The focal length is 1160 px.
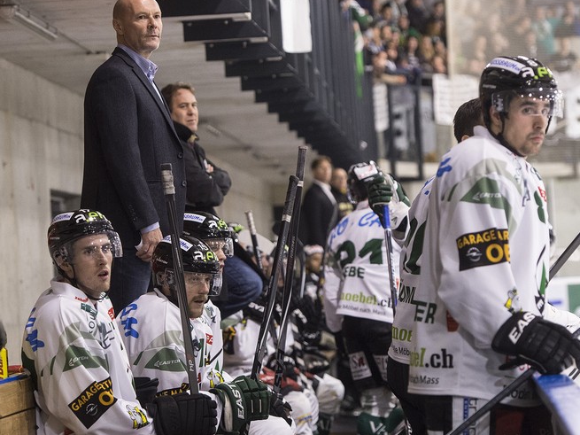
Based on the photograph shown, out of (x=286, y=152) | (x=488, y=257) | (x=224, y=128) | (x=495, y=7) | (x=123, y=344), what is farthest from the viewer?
(x=495, y=7)

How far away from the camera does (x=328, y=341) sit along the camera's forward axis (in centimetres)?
1140

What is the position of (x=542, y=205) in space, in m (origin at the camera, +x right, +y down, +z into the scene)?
(0.68, -0.03, 3.15)

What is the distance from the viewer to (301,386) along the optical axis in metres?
6.31

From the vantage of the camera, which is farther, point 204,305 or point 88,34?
point 88,34

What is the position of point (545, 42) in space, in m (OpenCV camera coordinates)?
(4.22, -2.87, 19.14)

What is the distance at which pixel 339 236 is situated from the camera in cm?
652

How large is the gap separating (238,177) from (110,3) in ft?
36.2

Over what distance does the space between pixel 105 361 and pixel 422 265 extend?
984 mm

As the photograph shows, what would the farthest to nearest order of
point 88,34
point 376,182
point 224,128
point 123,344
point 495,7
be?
point 495,7
point 224,128
point 88,34
point 376,182
point 123,344

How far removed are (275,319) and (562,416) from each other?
4535 millimetres

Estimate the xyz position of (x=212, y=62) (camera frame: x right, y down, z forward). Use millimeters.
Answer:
(-577, -1160, 8721)

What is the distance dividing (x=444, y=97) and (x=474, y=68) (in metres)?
0.83

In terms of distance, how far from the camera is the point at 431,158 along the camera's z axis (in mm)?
17789

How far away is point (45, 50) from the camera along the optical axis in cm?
787

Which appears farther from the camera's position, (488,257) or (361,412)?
(361,412)

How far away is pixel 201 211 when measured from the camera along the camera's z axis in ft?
18.1

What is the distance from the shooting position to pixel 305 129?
1277 cm

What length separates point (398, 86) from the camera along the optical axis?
17.8 m

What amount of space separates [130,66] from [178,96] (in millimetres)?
1138

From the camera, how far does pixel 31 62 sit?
328 inches

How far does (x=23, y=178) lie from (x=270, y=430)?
174 inches

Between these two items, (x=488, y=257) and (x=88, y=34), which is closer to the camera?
(x=488, y=257)
